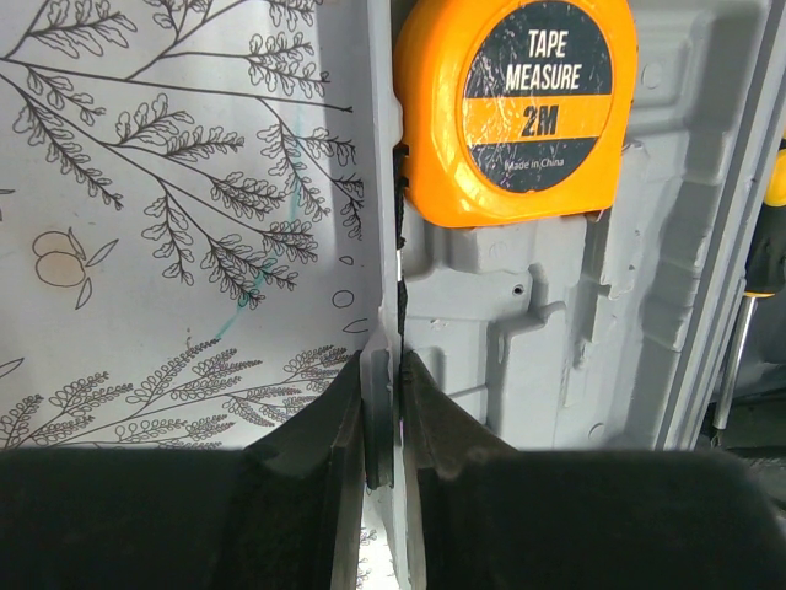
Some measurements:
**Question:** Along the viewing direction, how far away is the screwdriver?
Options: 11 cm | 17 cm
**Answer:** 17 cm

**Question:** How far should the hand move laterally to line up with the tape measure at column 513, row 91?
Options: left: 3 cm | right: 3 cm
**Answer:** right: 3 cm

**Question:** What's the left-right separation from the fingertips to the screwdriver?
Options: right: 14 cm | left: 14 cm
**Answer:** right: 14 cm

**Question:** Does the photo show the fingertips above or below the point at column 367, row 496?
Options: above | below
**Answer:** above

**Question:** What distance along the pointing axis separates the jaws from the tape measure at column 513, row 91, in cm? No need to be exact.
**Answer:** 2 cm

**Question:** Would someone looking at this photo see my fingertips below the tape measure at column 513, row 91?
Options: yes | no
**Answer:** yes

